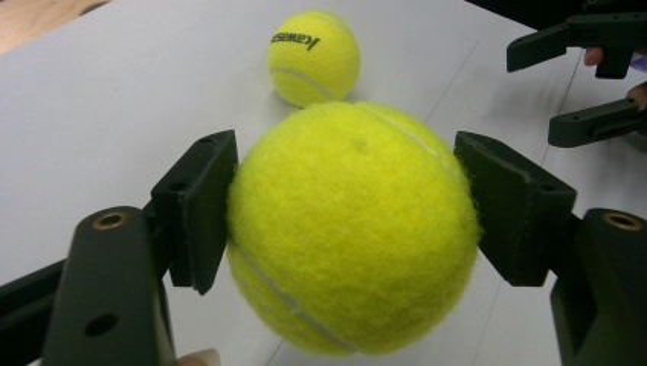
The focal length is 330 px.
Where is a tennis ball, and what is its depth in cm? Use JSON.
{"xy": [356, 232], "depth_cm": 7.6}
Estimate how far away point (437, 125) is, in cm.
26.6
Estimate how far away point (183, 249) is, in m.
0.08
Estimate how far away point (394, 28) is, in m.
0.33
